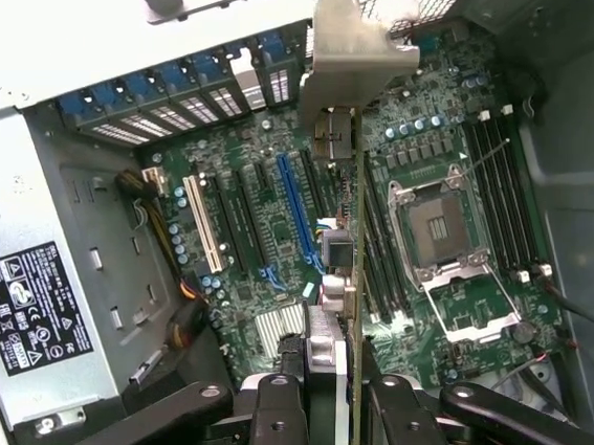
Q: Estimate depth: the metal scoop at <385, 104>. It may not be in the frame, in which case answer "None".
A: None
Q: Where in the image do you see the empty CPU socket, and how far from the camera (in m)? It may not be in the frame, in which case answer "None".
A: <447, 221>, 0.362 metres
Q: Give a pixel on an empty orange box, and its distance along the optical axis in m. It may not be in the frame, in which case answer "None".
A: None
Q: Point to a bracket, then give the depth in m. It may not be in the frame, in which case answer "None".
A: <357, 49>, 0.095 metres
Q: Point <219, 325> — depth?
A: About 0.369 metres.
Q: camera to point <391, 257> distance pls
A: About 0.363 metres.
